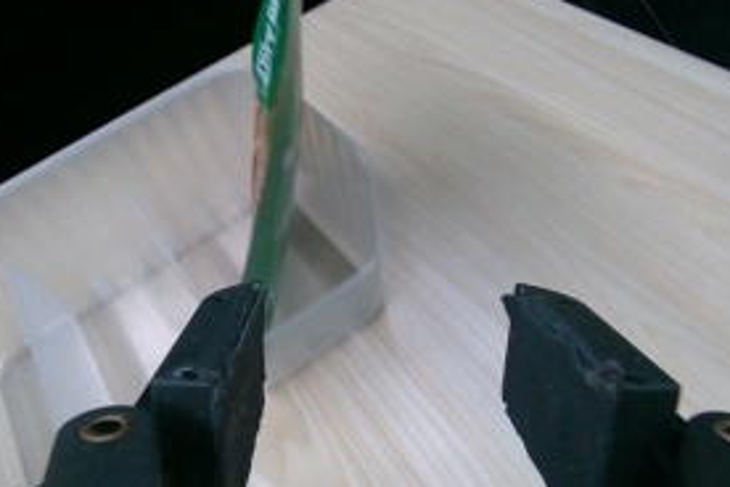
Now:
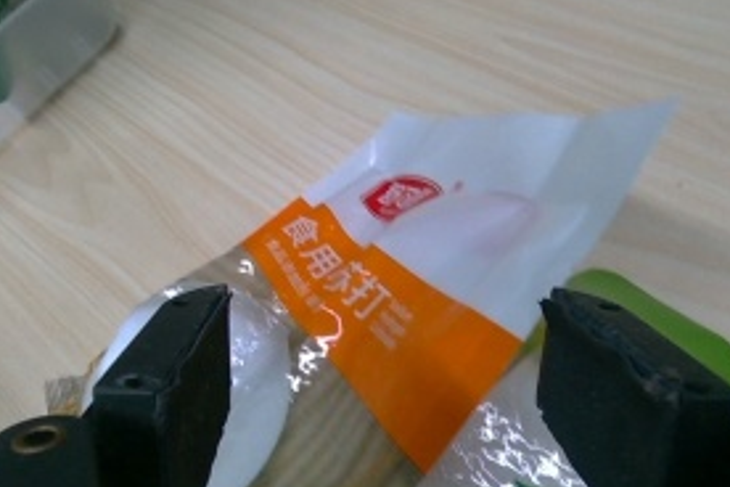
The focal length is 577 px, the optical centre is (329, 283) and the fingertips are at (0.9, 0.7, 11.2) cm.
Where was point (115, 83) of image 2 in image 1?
[367, 370]
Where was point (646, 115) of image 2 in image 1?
out of view
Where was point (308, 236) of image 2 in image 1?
out of view
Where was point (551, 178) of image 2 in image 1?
out of view
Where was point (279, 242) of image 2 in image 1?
out of view
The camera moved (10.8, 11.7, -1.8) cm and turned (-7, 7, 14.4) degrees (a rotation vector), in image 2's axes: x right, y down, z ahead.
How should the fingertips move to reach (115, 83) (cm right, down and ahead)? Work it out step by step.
Same point in image 1: (367, 370)
Lens distortion: small
Corrected for the turn = (367, 370) rotated by (7, -7, -14.4) degrees = (308, 296)
Disparity in y = 296 − 83 = 213 px
Pixels from centre = 296 − 283 = 13 px
Depth = (focal length × move down − pixels from centre × move ahead) ÷ disparity = (577 × 11.7 − 13 × (-1.8)) ÷ 213 = (6750.9 − (-23.4)) ÷ 213 = 6774.3 ÷ 213 = 31.8 cm
Right of the camera = (x − centre x) × depth ÷ focal length = (115 − 329) × 31.8 ÷ 577 = -11.8 cm
Down from the camera = (y − centre y) × depth ÷ focal length = (83 − 283) × 31.8 ÷ 577 = -11.0 cm
From the fingertips = (right, down, depth) − fingertips = (-11.8, -11.0, 31.8) − (0.9, 0.7, 11.2) = (-12.7, -11.7, 20.6) cm
Between the fingers? no
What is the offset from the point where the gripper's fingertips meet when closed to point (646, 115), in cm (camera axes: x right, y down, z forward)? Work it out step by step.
Same point in image 1: out of view, so can't triangulate
Estimated depth ≈ 13.8 cm
Right of the camera = (x − centre x) × depth ÷ focal length = (646 − 329) × 13.8 ÷ 577 = 7.6 cm
Down from the camera = (y − centre y) × depth ÷ focal length = (115 − 283) × 13.8 ÷ 577 = -4.0 cm
From the fingertips = (right, down, depth) − fingertips = (7.6, -4.0, 13.8) − (0.9, 0.7, 11.2) = (6.7, -4.7, 2.6) cm
Between the fingers? no
